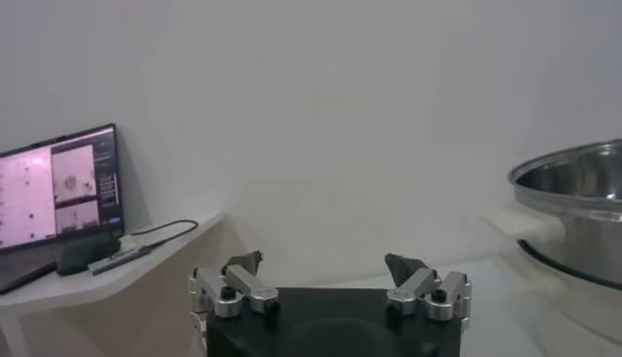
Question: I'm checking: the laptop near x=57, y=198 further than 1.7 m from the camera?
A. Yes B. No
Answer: B. No

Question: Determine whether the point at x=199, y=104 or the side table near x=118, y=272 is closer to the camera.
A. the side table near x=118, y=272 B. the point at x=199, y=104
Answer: A. the side table near x=118, y=272

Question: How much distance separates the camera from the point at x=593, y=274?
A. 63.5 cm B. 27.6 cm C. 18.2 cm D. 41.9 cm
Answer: B. 27.6 cm

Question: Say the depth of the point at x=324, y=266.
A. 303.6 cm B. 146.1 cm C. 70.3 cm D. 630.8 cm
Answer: C. 70.3 cm

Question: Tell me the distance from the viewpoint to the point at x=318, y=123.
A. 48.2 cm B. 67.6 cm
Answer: B. 67.6 cm

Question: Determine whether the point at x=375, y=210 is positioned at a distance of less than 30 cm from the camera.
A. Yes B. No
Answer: B. No

